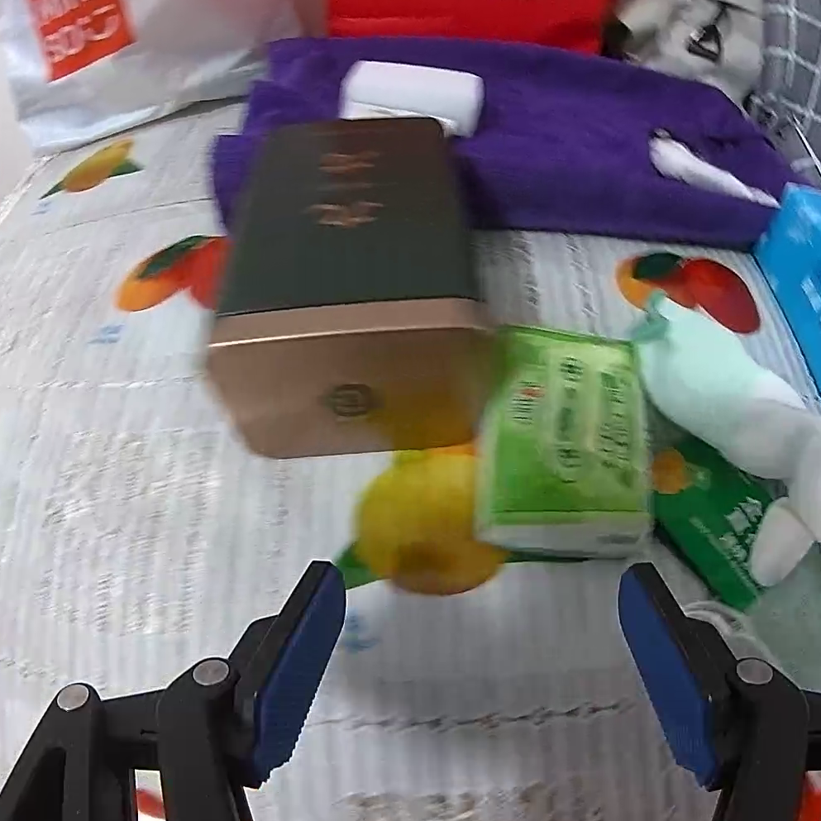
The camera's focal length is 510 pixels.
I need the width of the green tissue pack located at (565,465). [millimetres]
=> 52
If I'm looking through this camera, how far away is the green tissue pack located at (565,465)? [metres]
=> 0.146
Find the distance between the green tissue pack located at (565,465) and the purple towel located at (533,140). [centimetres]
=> 23.6
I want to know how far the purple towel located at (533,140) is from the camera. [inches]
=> 10.9
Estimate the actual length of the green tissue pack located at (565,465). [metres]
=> 0.074
